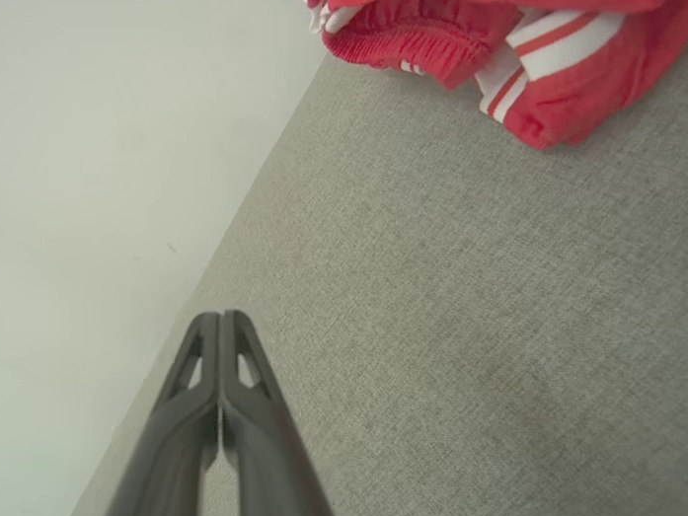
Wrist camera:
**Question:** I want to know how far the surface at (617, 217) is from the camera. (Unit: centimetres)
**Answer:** 17.9 cm

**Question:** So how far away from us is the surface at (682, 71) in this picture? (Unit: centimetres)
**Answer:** 18.5 cm

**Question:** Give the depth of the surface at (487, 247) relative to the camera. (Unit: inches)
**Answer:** 8.3 in

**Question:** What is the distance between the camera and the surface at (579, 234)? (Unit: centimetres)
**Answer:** 18.6 cm

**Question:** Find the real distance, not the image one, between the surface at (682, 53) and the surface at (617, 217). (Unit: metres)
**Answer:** 0.059 m

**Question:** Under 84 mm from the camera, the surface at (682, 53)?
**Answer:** No

